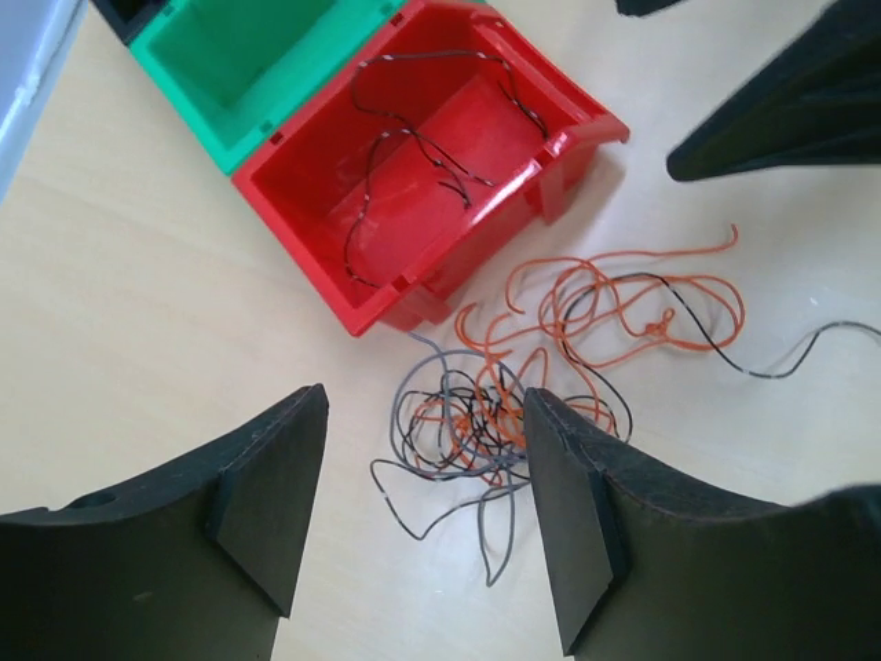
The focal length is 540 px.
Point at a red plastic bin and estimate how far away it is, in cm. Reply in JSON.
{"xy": [460, 99], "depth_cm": 34.5}
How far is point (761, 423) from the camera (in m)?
0.281
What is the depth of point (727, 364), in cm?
28.9
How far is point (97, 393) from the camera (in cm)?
39.1
